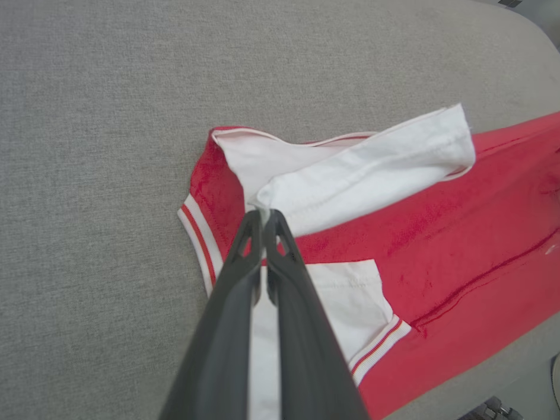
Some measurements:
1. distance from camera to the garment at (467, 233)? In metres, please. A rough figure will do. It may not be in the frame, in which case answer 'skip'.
Approx. 0.29 m.
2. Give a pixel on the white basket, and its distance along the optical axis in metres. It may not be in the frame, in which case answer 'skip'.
skip
